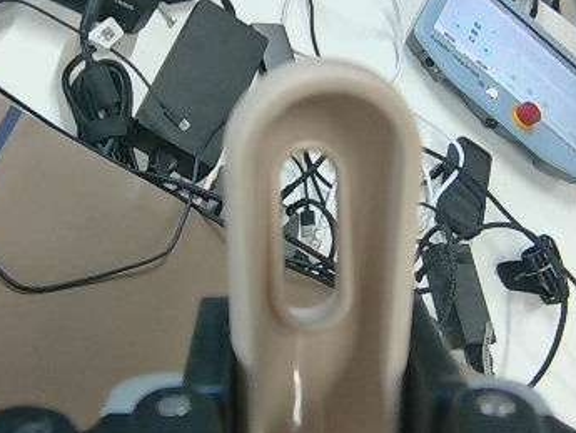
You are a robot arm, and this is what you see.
<question>Could you estimate how far the spot at pixel (526, 310) is from the camera? Report lengths in cm. No need to be exact. Digits only.</question>
<answer>85</answer>
<question>what depth is the spot at pixel (157, 358) at
Report lengths in cm. No need to be exact. Digits only.</question>
<answer>55</answer>
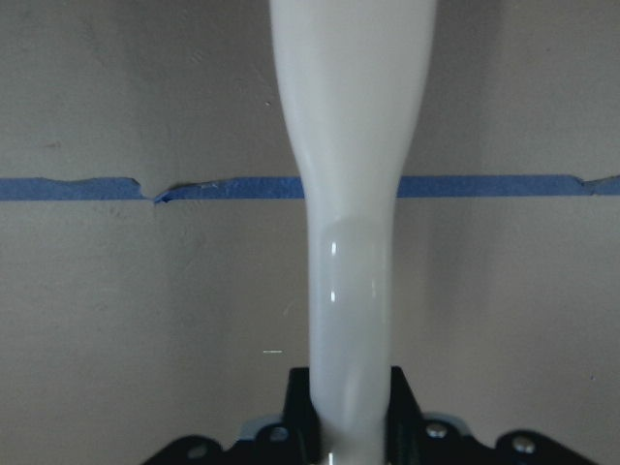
<question>Could you estimate how far the spot at pixel (355, 42) is from the camera? Report lengths in cm. No need to be exact. Digits only.</question>
<answer>12</answer>
<question>what depth is the spot at pixel (320, 266) at
Report lengths in cm. No need to be exact. Digits only.</question>
<answer>13</answer>
